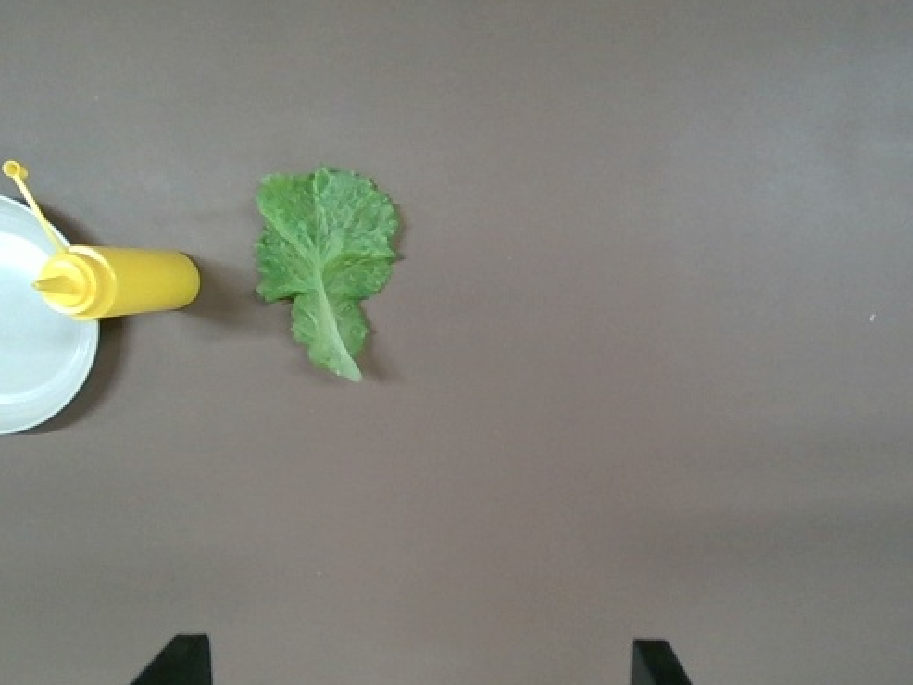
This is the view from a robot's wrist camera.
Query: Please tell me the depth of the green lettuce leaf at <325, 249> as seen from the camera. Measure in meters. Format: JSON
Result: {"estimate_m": 0.564}
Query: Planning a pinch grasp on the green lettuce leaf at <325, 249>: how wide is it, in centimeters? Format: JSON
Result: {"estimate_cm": 10.3}
